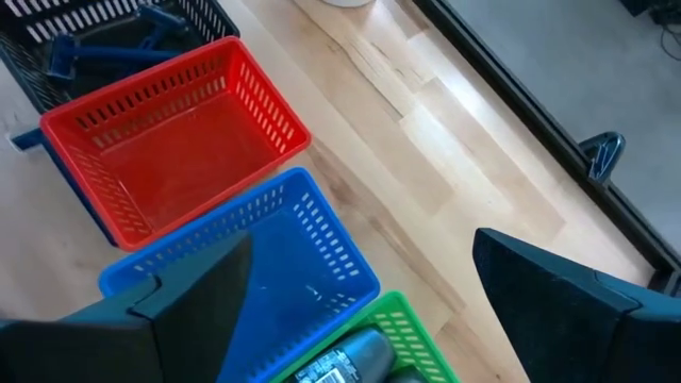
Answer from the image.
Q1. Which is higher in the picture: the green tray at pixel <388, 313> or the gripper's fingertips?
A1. the gripper's fingertips

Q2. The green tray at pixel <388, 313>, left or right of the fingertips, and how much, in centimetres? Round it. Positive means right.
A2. +3

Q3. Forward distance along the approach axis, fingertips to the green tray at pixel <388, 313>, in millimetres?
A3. 128

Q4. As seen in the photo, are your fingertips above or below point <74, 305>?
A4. above

